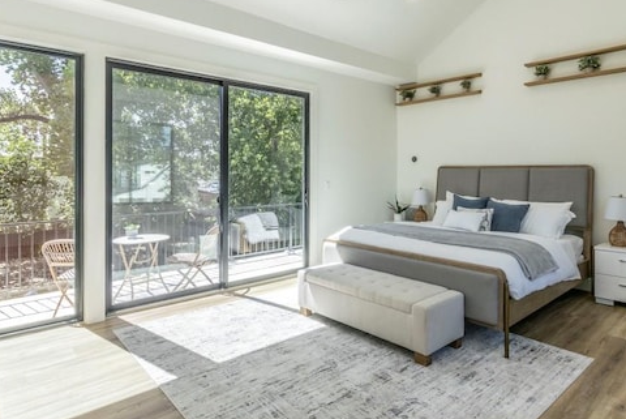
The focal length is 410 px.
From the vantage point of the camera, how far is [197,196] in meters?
4.47

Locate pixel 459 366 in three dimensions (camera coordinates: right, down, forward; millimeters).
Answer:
(1010, 1073, 2743)

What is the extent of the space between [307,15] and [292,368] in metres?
3.58

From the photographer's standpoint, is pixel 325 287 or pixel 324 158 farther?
pixel 324 158

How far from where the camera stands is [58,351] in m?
3.17

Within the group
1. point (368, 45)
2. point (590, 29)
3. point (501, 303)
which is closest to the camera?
point (501, 303)

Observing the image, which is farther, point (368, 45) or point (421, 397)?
point (368, 45)

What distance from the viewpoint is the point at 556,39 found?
4.52m

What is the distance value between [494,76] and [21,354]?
5.58 metres

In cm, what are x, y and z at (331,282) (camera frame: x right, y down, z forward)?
(17, 62, 344)

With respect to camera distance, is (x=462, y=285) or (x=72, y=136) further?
(x=72, y=136)

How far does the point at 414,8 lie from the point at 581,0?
5.94ft

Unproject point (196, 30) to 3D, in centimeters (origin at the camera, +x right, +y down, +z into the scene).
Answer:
(-110, -170, 398)

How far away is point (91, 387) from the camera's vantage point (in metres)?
2.64

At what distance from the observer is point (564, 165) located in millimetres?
4469

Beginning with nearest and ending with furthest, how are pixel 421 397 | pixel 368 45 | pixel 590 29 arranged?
pixel 421 397, pixel 590 29, pixel 368 45

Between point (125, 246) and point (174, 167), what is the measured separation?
2.92 ft

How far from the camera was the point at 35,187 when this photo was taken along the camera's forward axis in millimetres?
3605

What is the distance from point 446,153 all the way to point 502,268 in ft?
10.1

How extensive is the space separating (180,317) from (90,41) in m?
2.55

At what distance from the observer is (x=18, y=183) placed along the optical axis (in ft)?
11.6

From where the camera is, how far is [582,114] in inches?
171

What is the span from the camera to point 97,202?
3782 millimetres
